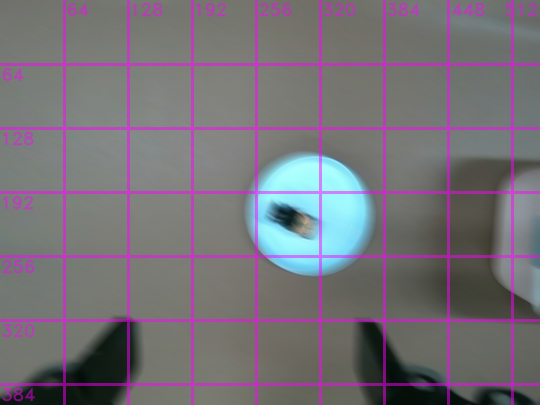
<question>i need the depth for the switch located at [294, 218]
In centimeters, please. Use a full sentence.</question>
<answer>In this image, the depth of the switch located at [294, 218] is roughly 56.6 cm.</answer>
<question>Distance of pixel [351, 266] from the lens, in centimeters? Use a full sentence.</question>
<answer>From where the picture was taken, pixel [351, 266] is about 60.1 cm away.</answer>
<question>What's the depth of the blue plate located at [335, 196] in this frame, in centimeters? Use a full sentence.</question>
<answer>The distance between the lens and the blue plate located at [335, 196] is 59.0 cm.</answer>
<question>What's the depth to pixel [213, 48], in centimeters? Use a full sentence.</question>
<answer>As far as I can tell, pixel [213, 48] is 58.5 cm from the camera.</answer>
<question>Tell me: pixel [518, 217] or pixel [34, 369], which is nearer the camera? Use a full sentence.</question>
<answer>Comparing pixel [518, 217] with pixel [34, 369], the nearer to the camera is pixel [518, 217].</answer>
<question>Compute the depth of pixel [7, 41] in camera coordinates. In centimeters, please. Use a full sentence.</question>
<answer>The camera's distance to pixel [7, 41] comes out to 58.9 cm.</answer>
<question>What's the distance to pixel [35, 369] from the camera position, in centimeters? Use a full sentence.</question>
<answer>Looking through the camera, pixel [35, 369] is about 61.9 cm away.</answer>
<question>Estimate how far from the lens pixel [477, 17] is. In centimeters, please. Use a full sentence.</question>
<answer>The photo places pixel [477, 17] at a depth of 57.5 cm.</answer>
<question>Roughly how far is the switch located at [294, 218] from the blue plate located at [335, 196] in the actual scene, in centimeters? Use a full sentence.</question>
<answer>The switch located at [294, 218] and the blue plate located at [335, 196] sit about 7.9 cm from each other.</answer>
